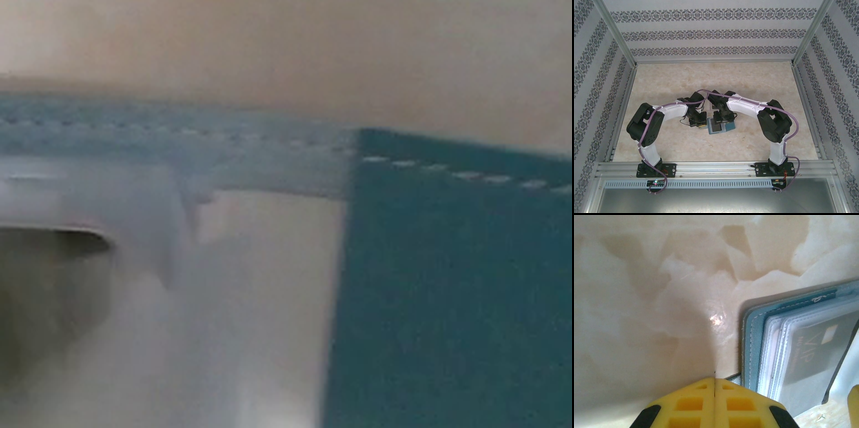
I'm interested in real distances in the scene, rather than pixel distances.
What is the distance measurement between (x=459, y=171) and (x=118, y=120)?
3.7 cm

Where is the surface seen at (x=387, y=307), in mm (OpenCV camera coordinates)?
(11, 11, 101)

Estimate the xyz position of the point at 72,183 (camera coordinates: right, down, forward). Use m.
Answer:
(-0.024, -0.003, 0.096)

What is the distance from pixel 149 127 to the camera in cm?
9.7

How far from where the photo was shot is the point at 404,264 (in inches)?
3.92

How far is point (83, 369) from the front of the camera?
10.1 cm

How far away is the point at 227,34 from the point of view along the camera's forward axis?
3.75 inches

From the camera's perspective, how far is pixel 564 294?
9.9 centimetres

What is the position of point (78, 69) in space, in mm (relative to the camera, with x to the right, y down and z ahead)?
(-22, -15, 95)

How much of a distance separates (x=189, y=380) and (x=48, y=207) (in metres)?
0.026

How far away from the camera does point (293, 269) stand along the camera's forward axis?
0.330ft

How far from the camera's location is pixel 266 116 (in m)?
0.098

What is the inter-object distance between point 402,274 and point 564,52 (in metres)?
0.028

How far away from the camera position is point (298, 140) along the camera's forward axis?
0.098 meters

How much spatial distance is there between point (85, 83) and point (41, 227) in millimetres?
17

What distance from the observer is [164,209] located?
98 mm

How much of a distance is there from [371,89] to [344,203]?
0.040ft
